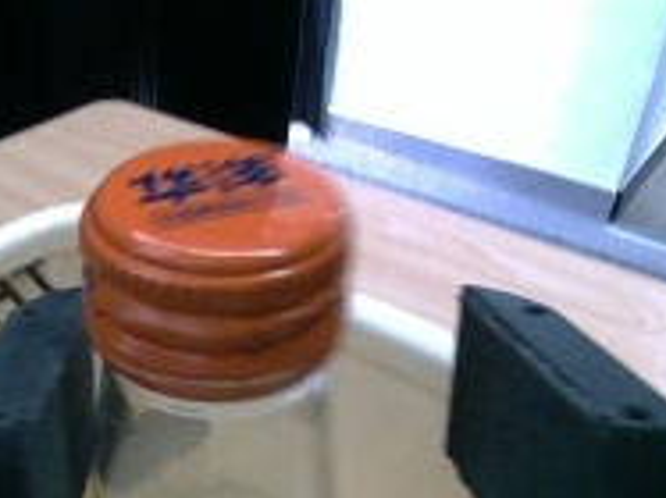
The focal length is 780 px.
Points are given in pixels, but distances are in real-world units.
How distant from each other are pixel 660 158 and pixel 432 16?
0.71 metres

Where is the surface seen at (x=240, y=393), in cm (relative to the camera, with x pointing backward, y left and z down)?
(-7.4, 0.9, 1.4)

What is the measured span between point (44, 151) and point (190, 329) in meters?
0.54

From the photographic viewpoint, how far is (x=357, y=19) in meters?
1.87

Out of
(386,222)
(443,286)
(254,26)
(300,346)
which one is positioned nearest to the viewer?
(300,346)

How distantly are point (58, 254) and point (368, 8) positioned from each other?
174.4 cm

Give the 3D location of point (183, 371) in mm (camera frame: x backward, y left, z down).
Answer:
(-72, 14, 12)

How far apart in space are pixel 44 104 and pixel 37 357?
158.9 centimetres

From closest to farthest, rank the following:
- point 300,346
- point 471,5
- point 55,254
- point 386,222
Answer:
point 300,346 < point 55,254 < point 386,222 < point 471,5

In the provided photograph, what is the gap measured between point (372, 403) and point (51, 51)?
148.9cm

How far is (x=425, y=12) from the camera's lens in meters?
1.80

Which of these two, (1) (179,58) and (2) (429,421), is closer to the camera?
(2) (429,421)

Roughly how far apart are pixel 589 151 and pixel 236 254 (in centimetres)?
181.5

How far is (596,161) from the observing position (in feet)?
5.88

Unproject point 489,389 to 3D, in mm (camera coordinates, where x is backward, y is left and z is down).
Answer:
(-94, -18, 17)

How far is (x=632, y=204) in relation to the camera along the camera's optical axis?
188.6 cm

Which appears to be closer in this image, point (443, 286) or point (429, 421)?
point (429, 421)

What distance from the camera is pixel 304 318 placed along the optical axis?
7.3 cm

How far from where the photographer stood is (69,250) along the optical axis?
0.20 meters

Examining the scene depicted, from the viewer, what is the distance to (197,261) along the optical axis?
0.07 meters

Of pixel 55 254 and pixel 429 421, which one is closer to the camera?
pixel 429 421

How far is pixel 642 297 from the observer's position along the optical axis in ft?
1.51

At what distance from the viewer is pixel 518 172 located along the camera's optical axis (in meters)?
1.85
